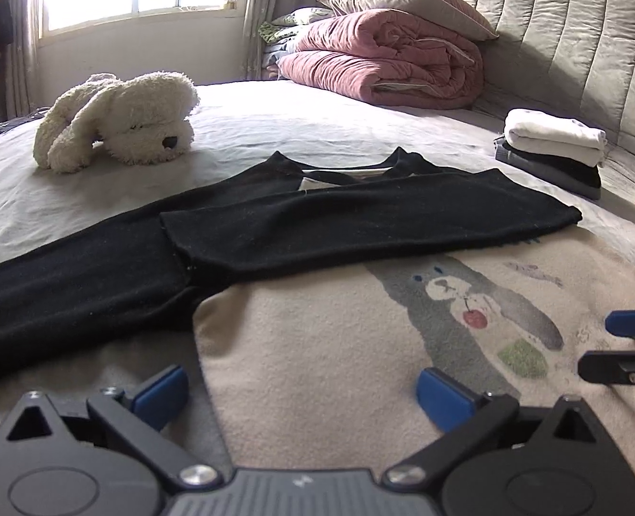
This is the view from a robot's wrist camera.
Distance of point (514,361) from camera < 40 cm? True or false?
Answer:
True.
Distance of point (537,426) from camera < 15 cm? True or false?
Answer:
True.
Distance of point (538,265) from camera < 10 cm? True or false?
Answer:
False.
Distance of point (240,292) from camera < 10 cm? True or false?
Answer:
False.
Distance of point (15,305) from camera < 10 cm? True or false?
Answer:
False.
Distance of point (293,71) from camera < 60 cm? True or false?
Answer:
False.
